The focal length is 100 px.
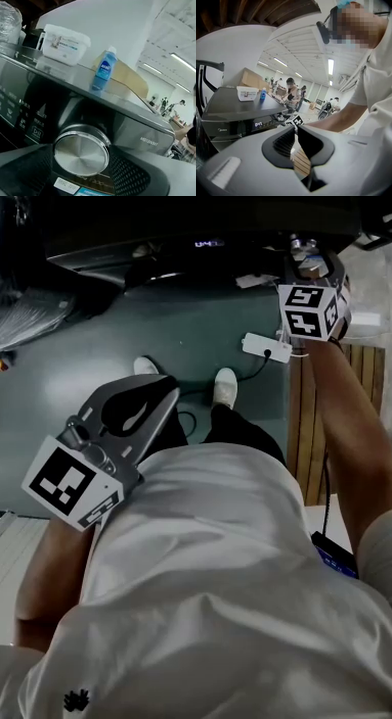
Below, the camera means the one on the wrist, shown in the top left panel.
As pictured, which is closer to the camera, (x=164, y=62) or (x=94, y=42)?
(x=94, y=42)

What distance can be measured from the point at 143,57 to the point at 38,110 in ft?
18.752

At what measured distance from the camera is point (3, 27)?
1.312 feet

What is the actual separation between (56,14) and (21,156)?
79.85 inches

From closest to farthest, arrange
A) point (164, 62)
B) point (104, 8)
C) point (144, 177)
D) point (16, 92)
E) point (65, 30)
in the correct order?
point (144, 177)
point (16, 92)
point (65, 30)
point (104, 8)
point (164, 62)

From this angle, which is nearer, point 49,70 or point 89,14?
point 49,70

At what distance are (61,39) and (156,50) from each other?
477.1 cm

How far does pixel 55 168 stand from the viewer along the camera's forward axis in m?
0.122

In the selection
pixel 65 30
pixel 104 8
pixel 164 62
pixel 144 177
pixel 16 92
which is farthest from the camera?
pixel 164 62

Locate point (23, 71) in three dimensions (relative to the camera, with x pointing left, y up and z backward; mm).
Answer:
(90, 33, -101)

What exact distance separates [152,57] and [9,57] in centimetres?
557.9

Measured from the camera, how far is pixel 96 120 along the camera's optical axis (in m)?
0.105

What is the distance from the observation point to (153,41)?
11.148 ft

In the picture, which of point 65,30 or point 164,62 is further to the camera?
point 164,62

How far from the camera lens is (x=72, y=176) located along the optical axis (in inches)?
4.84

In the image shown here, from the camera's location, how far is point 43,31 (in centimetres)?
91.9

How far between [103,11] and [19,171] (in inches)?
71.78

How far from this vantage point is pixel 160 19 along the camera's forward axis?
1948mm

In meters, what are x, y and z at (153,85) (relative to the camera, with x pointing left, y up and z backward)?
(-3.000, 0.667, -5.208)

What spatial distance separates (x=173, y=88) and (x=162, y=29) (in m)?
3.750

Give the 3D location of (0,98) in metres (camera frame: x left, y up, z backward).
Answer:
(0.143, -0.001, -0.110)

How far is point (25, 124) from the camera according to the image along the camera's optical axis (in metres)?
0.112

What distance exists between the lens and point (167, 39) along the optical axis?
8.814 ft
